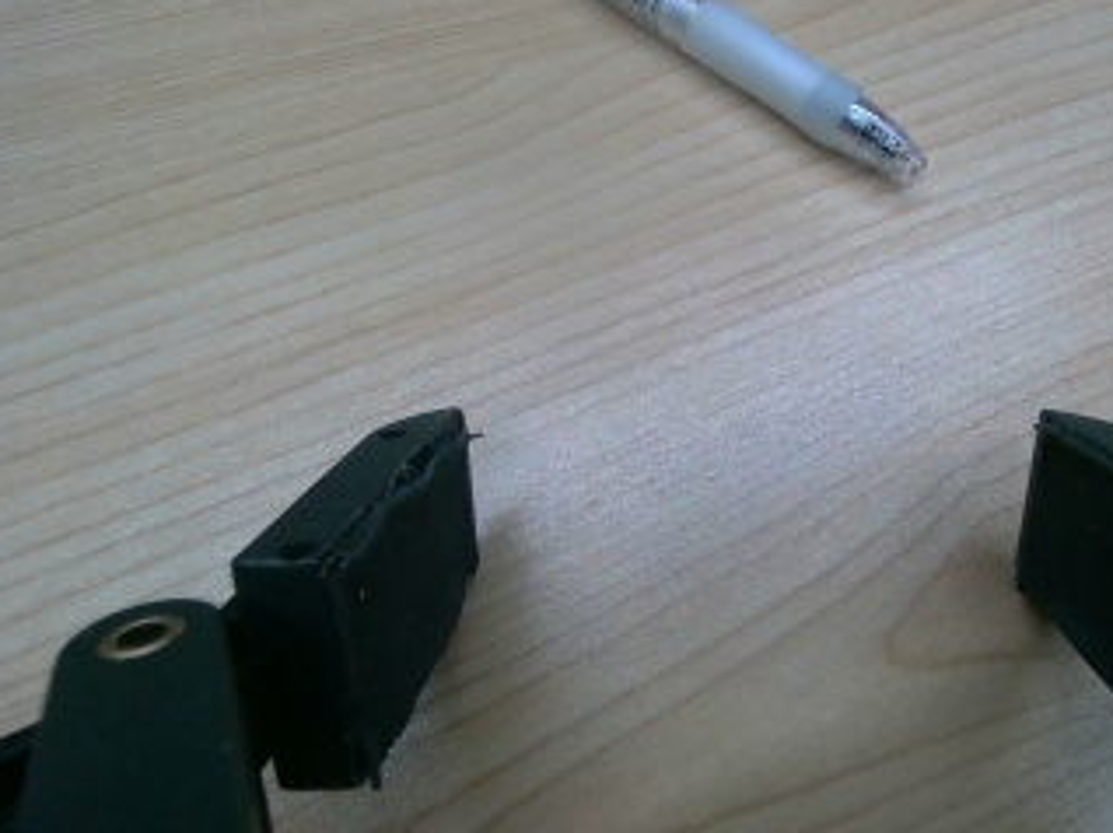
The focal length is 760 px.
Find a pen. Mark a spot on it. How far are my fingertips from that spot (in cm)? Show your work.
Where the fingertips would meet: pixel (737, 464), depth ~ 11.4 cm
Pen: pixel (824, 120), depth ~ 13.6 cm
Ahead = object depth - fingertip depth = 13.6 - 11.4 = 2.2 cm
Right of the fingertips ~ 1.8 cm
Down from the fingertips ~ -6.0 cm
Total distance = sqrt(ahead**2 + right**2 + down**2) = sqrt(2.2**2 + 1.8**2 + (-6.0)**2) = 6.6 cm
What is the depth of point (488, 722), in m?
0.095
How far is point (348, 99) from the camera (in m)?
0.150
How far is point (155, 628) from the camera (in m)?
0.062
